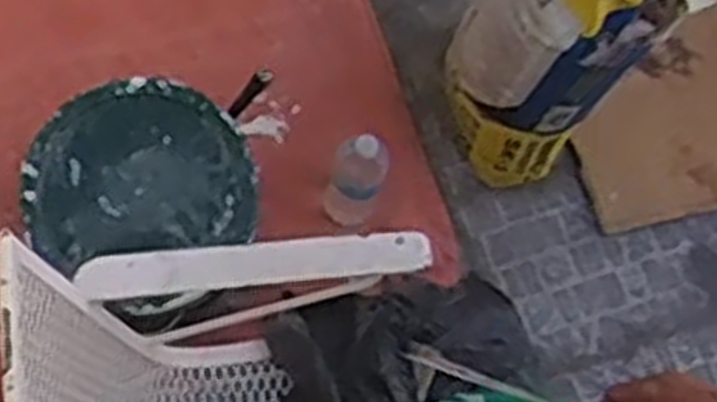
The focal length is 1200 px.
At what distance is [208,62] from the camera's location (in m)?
1.935

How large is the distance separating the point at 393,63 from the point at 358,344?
2.255ft

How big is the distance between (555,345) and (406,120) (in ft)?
1.365

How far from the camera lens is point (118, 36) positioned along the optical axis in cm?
188.5

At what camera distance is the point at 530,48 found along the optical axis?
60.51 inches

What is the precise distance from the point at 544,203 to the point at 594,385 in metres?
0.296

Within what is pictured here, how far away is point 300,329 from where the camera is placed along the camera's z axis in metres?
1.427

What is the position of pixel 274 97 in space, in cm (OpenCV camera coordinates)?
(-13.5, -16.5, 189.3)

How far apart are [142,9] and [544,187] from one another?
0.704m

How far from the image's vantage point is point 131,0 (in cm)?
189.8

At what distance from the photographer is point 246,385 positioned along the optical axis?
1.440m

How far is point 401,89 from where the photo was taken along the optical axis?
1.947 m

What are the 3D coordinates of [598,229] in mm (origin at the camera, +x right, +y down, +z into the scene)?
(375, 45, 1922)

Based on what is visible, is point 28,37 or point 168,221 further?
point 28,37

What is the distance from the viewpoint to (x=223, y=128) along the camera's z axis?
59.29 inches

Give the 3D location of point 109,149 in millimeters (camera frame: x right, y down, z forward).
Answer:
(-317, -66, 1504)

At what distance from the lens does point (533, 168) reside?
189.9 centimetres

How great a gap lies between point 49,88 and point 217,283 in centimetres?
70.8

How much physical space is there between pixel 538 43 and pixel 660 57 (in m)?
0.582
